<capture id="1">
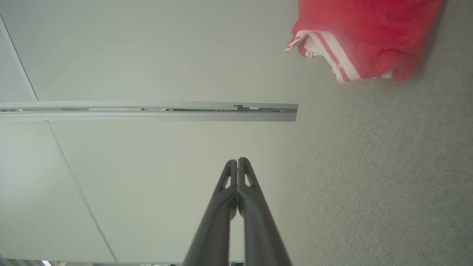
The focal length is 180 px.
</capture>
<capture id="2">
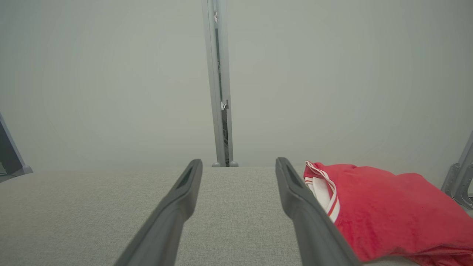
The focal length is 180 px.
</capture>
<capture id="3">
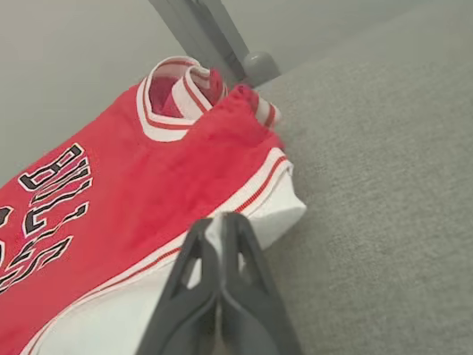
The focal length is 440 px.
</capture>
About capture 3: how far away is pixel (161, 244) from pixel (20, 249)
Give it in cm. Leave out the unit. 13.5
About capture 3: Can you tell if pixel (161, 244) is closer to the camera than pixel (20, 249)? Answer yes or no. Yes.
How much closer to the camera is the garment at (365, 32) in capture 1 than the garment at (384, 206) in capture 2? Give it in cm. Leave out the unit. 9.6
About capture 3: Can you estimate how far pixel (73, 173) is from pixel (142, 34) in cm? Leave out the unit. 26.9
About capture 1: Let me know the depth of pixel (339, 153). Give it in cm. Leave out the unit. 21.6
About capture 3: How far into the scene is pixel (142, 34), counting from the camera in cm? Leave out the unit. 53.5
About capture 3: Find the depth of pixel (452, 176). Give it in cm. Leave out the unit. 17.3
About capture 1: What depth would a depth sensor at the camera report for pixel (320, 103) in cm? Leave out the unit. 27.6
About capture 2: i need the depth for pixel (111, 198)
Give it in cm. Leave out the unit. 35.0
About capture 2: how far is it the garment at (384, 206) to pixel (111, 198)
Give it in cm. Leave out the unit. 45.9
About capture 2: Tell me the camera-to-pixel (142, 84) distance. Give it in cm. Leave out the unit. 67.0
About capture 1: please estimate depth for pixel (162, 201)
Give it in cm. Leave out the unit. 88.0
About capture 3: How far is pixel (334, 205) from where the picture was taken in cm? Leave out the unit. 19.1
